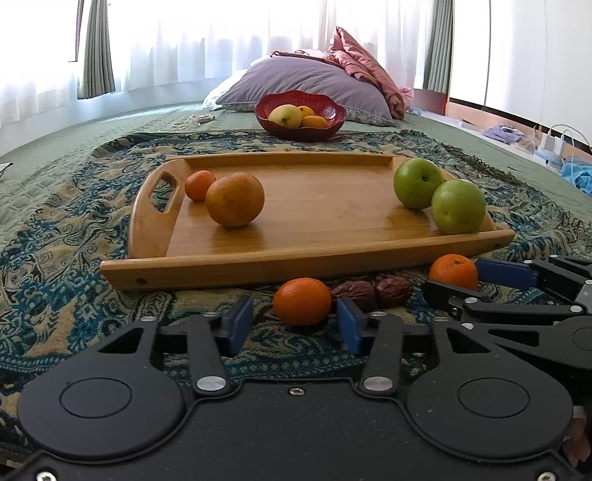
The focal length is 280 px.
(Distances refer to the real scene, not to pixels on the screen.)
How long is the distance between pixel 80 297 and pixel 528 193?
0.66 metres

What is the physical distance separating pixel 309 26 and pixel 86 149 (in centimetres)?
142.7

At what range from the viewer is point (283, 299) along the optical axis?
158 mm

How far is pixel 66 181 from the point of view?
0.34m

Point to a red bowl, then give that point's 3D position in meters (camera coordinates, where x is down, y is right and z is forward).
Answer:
(300, 116), at (-0.276, 0.010, 0.595)

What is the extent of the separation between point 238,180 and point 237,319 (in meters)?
0.15

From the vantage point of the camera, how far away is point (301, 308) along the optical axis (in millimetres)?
157

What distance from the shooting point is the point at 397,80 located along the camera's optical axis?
5.157 feet

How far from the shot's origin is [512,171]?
0.57m

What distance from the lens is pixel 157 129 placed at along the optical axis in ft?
2.50

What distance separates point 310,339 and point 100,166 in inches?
19.68

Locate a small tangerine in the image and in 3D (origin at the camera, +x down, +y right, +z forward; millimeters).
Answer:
(199, 185), at (-57, -100, 279)

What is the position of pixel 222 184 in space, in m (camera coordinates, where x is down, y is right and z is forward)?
(-0.045, -0.060, 0.225)

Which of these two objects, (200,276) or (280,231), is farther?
(280,231)

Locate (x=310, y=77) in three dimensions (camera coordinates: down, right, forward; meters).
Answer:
(-0.613, 0.055, 0.949)

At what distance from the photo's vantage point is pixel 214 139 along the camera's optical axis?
0.56 meters

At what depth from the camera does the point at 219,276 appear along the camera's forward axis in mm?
185

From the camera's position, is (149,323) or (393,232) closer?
(149,323)

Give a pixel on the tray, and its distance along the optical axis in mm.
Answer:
[321, 206], 295 mm

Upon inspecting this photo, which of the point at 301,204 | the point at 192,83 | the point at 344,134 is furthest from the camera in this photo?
the point at 192,83

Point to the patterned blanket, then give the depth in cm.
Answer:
(69, 282), 17.2 cm
